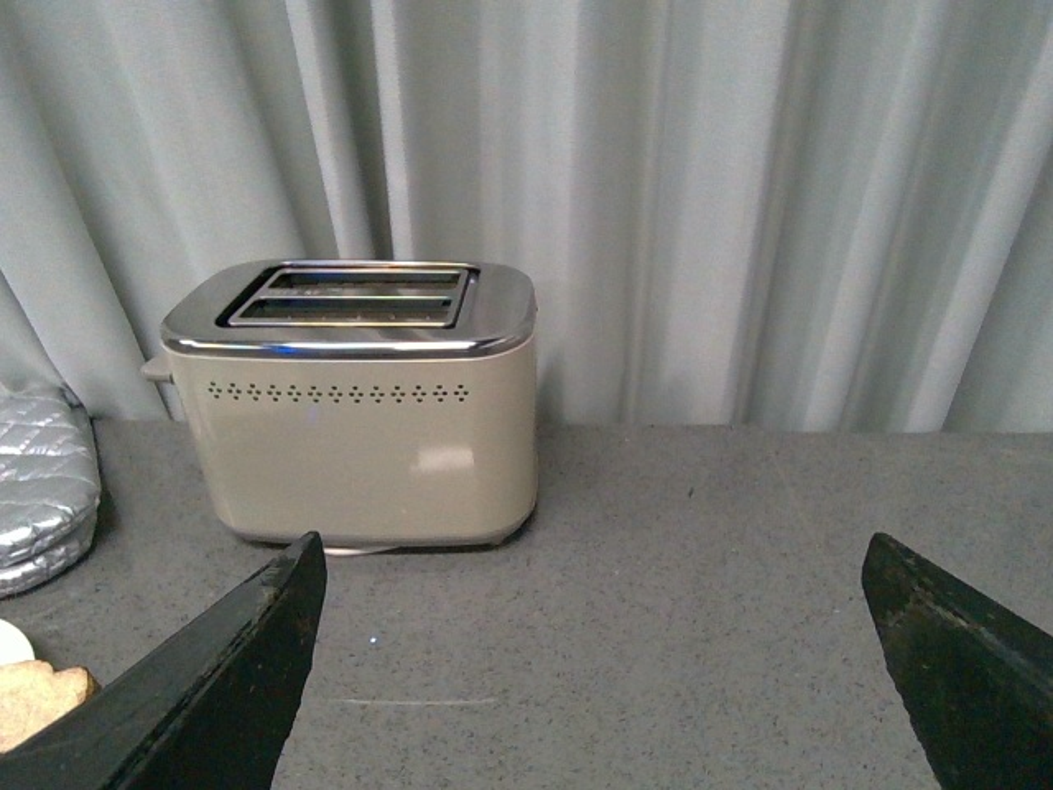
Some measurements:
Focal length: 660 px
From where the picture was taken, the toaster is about 16.6 inches away.
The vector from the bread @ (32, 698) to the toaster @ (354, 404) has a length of 9.7 inches.
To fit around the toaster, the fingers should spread 9.3 inches.
